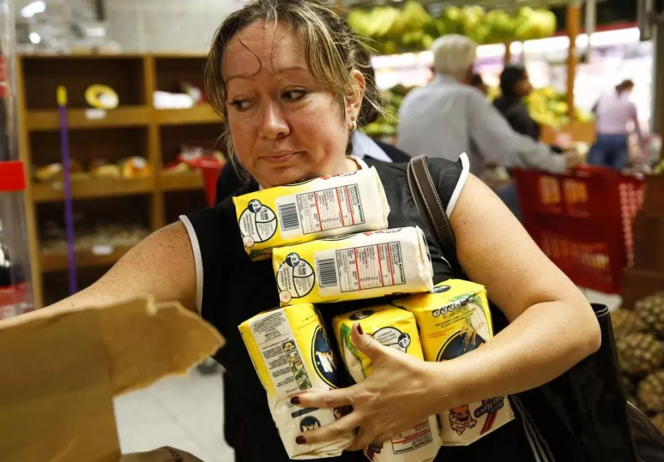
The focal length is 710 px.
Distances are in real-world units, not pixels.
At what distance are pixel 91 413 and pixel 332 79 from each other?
75 centimetres

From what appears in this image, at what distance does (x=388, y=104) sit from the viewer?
62.0 inches

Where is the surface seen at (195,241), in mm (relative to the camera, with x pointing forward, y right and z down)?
(1164, -223, 18)

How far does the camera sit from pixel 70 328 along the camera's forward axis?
1.72ft

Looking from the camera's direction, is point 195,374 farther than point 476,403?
Yes

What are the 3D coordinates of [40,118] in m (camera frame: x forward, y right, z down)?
(4.95, -2.02, -0.78)

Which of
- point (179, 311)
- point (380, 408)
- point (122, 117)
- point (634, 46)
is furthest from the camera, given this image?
point (634, 46)

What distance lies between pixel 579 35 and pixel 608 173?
678 centimetres

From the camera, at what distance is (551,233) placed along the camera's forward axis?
3922 mm

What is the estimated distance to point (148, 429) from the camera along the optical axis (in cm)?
332

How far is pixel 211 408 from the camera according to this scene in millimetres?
3570

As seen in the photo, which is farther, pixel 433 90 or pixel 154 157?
pixel 154 157

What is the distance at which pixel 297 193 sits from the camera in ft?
3.59

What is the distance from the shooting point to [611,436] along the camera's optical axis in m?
1.20

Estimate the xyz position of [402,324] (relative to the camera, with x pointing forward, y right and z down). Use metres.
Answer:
(1.01, 0.10, 0.13)

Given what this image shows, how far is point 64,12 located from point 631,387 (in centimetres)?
492

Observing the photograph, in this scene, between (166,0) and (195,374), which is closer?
(195,374)

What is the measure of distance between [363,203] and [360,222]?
0.03 m

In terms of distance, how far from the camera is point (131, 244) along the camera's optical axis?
521 centimetres

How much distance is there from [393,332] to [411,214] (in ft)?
0.95

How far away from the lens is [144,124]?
211 inches

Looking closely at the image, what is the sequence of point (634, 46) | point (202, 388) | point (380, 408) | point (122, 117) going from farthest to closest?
point (634, 46) > point (122, 117) > point (202, 388) > point (380, 408)

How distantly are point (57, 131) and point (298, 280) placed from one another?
494cm
